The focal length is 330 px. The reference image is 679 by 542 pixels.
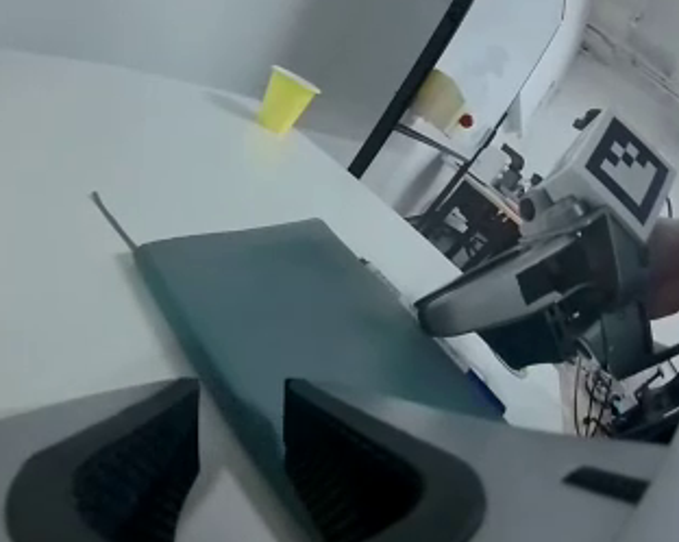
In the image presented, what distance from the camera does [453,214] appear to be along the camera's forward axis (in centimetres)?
295.4

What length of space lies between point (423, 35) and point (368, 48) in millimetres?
341

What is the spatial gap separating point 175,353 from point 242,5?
0.721 metres

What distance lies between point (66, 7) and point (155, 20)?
0.167 m

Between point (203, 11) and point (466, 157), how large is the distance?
143.5 cm

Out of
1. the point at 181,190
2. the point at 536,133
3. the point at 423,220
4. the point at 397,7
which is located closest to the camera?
the point at 181,190

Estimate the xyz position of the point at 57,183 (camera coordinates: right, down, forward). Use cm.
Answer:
(-15.2, -4.5, 13.1)

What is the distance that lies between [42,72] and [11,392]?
314mm

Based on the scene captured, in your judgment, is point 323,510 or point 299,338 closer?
point 323,510

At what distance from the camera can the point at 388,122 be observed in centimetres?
70.4

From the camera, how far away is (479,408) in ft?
0.621

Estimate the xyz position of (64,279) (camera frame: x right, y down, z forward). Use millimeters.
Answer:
(-111, 7, 104)

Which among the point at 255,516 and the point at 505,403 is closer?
the point at 255,516

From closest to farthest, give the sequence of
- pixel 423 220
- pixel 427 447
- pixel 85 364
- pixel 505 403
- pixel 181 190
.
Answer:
pixel 427 447 → pixel 85 364 → pixel 181 190 → pixel 505 403 → pixel 423 220

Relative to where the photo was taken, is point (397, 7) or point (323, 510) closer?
point (323, 510)

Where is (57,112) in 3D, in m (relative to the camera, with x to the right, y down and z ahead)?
(-0.209, -0.120, 0.169)

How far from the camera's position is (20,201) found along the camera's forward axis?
108 mm

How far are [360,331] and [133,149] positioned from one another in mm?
203

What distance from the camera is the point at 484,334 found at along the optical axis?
0.233m

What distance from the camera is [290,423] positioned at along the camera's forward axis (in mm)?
97

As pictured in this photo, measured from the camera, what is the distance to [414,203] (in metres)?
2.942

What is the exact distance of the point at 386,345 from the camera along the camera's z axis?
0.565 feet

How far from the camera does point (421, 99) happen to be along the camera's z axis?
2.249 ft
